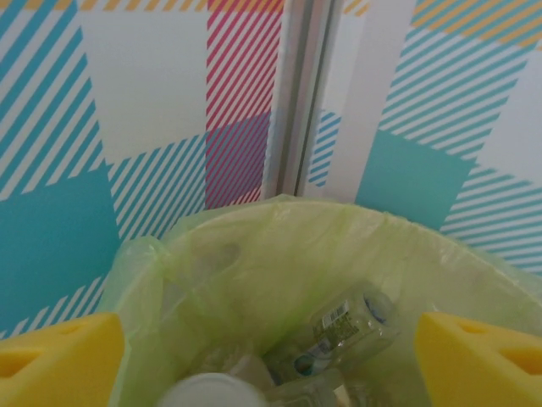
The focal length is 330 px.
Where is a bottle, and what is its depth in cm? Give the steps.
Pixel: (354, 326)
Endpoints: (315, 313), (349, 367)
Size in the image = sqrt((349 - 315)^2 + (367 - 313)^2) = 64 px
Physical size: about 5.4 cm
Depth = focal length * physical size / size in the image = 330 * 5.4 / 64 = 27.8 cm
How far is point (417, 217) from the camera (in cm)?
32.4
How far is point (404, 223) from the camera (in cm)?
26.4
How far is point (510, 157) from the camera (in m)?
0.257
